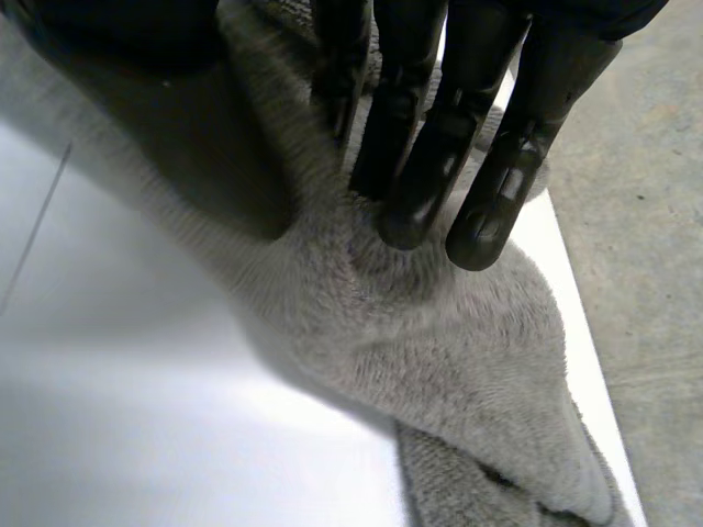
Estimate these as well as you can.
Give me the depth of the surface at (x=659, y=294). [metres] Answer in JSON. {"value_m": 0.483}
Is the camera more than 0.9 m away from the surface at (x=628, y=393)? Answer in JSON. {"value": false}
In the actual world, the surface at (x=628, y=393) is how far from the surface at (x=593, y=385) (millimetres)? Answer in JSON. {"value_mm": 46}
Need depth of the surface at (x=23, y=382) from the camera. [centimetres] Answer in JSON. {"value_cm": 14.3}
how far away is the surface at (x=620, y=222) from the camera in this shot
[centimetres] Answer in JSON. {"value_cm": 53.9}
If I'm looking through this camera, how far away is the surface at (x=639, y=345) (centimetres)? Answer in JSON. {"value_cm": 47.9}
